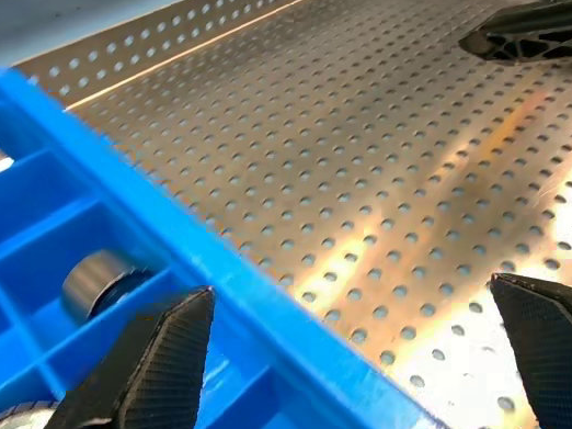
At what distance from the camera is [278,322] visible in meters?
0.12

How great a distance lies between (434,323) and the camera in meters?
0.20

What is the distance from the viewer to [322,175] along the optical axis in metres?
0.27

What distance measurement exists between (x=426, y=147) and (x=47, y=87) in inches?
11.58

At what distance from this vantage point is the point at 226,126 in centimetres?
32.0

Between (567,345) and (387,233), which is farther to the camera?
(387,233)

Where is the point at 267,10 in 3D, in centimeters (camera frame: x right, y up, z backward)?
(-1.8, 20.7, -44.5)

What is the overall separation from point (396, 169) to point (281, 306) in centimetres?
17.2

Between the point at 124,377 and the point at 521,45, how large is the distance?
0.31 m

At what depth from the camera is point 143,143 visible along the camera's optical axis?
31.6cm

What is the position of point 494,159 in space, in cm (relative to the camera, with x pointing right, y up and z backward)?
(13.3, 3.5, -26.8)

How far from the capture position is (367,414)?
0.10m

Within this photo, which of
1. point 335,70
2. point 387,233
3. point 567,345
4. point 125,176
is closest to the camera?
point 567,345

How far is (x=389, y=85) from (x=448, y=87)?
0.04 metres

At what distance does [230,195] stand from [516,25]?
21.1 cm

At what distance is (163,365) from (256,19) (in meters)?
0.43

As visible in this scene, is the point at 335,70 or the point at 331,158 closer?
the point at 331,158

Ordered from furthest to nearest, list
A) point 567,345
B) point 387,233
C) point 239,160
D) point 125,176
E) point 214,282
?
1. point 239,160
2. point 387,233
3. point 125,176
4. point 214,282
5. point 567,345

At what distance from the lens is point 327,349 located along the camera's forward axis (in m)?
0.11

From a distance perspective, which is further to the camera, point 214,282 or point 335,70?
point 335,70

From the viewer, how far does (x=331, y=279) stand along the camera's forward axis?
8.63 inches

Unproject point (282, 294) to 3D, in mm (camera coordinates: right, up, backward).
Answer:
(-1, -24, -126)

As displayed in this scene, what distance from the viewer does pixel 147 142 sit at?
31.8 cm
